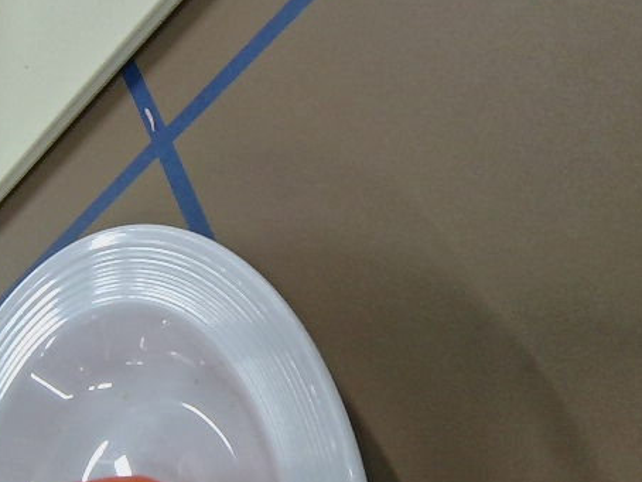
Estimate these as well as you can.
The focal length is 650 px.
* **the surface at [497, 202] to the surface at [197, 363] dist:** 11.1 centimetres.
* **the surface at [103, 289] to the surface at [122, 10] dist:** 17.7 centimetres.
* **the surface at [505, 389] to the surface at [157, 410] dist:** 12.0 centimetres.
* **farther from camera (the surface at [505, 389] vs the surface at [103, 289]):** The surface at [103, 289].
